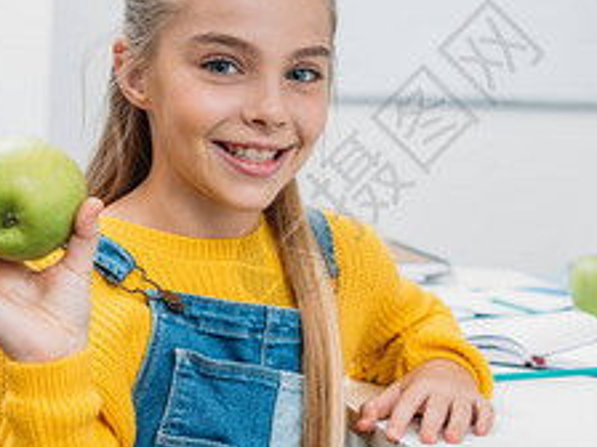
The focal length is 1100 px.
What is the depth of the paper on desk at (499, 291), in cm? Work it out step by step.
Edge pixels: (438, 297), (563, 288)
True span ≈ 18.0 cm
Span in the image = √((563 − 438)² + (297 − 288)²) = 125 px
Depth = focal length × true span / span in the image = 1100 × 18.0 / 125 = 158.4 cm
